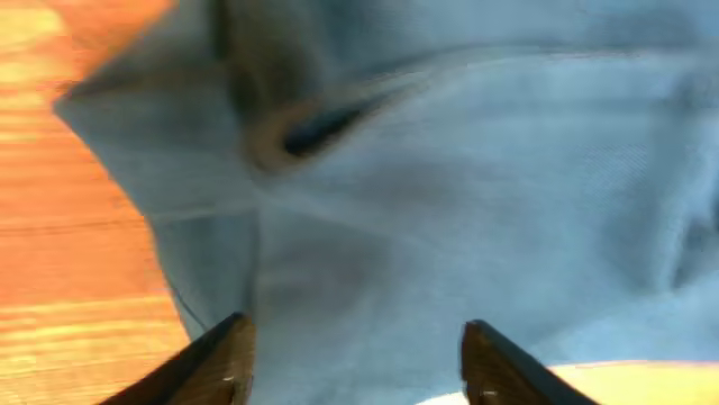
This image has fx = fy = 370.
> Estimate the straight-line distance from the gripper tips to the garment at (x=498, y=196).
4.3 inches
